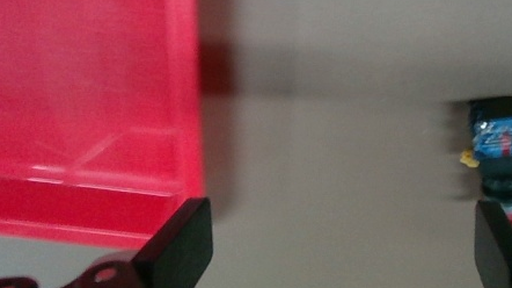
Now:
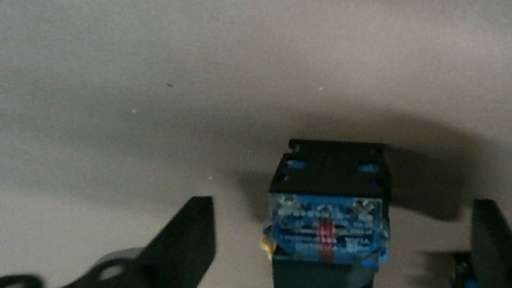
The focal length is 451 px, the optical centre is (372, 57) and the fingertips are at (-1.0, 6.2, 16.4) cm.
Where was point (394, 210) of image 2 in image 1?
out of view
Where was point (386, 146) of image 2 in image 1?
out of view
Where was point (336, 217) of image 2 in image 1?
[510, 130]
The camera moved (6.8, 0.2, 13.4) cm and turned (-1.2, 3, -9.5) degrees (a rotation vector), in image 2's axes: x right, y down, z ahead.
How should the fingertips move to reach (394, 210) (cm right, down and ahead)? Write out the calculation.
Match in image 1: out of view, so can't triangulate
Depth ≈ 15.9 cm
Right of the camera = (x - centre x) × depth / focal length = (394 - 372) × 15.9 / 451 = 0.8 cm
Down from the camera = (y - centre y) × depth / focal length = (210 - 57) × 15.9 / 451 = 5.4 cm
Offset = (right, down, depth) - fingertips = (0.8, 5.4, 15.9) - (-1.0, 6.2, 16.4) = (1.8, -0.8, -0.5) cm
Between the fingers? yes
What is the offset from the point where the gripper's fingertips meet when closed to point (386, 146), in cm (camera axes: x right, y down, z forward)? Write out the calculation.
Match in image 1: out of view, so can't triangulate
Depth ≈ 15.0 cm
Right of the camera = (x - centre x) × depth / focal length = (386 - 372) × 15.0 / 451 = 0.5 cm
Down from the camera = (y - centre y) × depth / focal length = (146 - 57) × 15.0 / 451 = 3.0 cm
Offset = (right, down, depth) - fingertips = (0.5, 3.0, 15.0) - (-1.0, 6.2, 16.4) = (1.5, -3.2, -1.4) cm
Between the fingers? no
